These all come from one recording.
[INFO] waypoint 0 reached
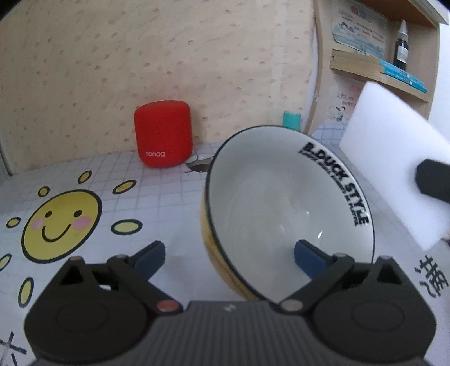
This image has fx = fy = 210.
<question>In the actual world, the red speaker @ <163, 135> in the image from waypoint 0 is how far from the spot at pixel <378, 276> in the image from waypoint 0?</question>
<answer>Approximately 10.3 in.</answer>
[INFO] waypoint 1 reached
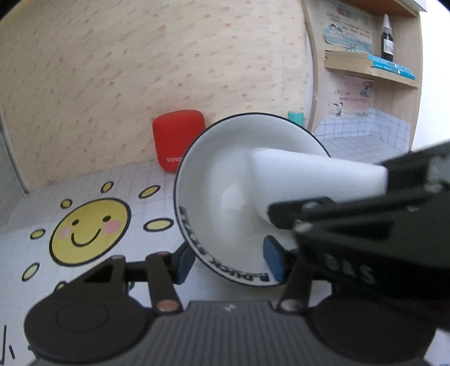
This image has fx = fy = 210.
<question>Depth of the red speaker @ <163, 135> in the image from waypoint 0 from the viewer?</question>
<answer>Looks like 9.9 in.</answer>
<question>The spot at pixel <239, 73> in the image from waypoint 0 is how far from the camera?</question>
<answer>It's about 11.2 in away.</answer>
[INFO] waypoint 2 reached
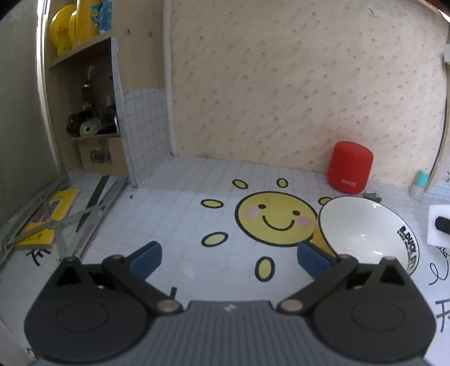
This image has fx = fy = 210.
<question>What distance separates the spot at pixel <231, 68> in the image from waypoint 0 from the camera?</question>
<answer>Maybe 10.9 in.</answer>
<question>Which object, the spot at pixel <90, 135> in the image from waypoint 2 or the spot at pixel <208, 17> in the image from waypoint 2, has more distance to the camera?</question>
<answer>The spot at pixel <90, 135> in the image from waypoint 2.</answer>
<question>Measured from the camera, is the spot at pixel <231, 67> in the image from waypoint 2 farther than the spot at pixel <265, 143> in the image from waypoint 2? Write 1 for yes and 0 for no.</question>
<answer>0</answer>
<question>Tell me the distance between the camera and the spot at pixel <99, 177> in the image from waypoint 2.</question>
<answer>I'd say 19.2 in.</answer>
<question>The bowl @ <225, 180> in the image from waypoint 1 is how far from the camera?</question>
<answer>Depth: 6.5 in.</answer>
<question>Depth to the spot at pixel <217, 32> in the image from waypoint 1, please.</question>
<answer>Looks like 11.2 in.</answer>
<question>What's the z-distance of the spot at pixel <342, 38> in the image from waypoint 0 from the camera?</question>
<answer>I'd say 9.5 in.</answer>
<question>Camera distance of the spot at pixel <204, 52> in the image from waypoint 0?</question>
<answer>It's about 9.9 in away.</answer>
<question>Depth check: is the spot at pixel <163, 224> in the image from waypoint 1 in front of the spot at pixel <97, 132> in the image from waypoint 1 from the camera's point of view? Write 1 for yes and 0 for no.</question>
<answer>1</answer>
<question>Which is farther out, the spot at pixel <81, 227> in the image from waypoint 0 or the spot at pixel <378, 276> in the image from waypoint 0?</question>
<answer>That's the spot at pixel <81, 227> in the image from waypoint 0.</answer>
